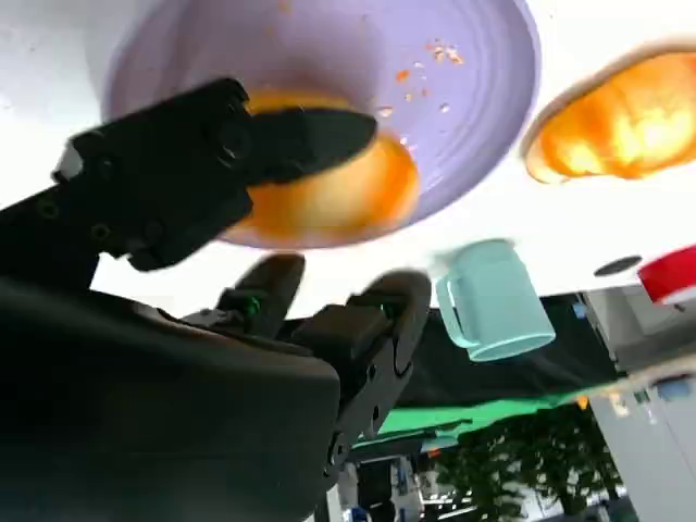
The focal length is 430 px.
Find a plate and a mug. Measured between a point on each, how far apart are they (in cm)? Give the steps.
Plate: pixel (446, 70), depth ≈ 20.1 cm
Mug: pixel (494, 314), depth ≈ 36.9 cm
Difference in the image plane ≈ 15.8 cm
Depth difference = 36.9 - 20.1 = 16.8 cm
Straight-line distance = √(difference in the image plane² + depth difference²) = √(15.8² + 16.8²) = 23.1 cm
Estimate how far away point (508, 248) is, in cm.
40.0
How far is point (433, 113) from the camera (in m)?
0.225
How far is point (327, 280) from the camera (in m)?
0.408
